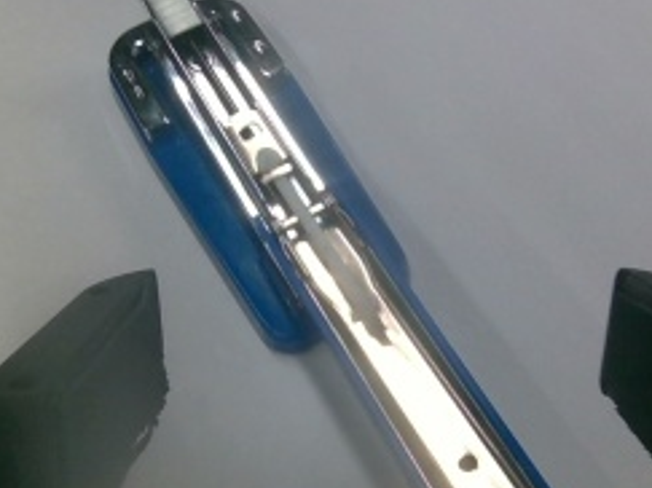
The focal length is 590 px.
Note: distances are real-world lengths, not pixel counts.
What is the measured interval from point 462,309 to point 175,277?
90 mm

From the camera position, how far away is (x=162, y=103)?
0.637 feet

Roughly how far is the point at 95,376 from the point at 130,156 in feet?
0.49

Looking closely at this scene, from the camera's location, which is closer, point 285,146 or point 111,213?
point 285,146

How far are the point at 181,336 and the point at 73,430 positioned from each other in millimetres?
113

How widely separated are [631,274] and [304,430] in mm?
101

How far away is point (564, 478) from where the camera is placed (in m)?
0.15

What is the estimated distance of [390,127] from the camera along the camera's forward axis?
20.7cm

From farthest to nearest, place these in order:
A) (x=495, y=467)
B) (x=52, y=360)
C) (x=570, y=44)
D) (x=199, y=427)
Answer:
(x=570, y=44) > (x=199, y=427) > (x=495, y=467) > (x=52, y=360)

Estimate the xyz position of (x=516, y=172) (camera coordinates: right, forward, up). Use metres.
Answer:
(0.064, 0.195, 0.024)

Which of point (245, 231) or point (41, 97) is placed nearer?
point (245, 231)

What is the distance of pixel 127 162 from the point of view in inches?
8.09

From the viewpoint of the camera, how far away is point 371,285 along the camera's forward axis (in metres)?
0.15

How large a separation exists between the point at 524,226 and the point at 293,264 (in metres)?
0.08

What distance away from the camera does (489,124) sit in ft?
0.67

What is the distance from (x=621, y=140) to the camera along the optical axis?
19.8 centimetres

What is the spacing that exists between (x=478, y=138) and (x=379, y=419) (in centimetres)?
11.0

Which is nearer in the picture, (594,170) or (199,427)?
(199,427)

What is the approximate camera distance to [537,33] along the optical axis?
221 mm

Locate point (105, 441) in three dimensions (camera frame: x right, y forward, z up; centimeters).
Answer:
(-2.8, 7.3, -2.5)

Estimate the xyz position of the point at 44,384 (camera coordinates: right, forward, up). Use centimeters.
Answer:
(-3.1, 6.3, -1.5)

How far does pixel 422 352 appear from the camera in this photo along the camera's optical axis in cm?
13.6

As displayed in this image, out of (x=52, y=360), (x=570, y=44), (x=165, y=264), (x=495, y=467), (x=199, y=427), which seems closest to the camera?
(x=52, y=360)
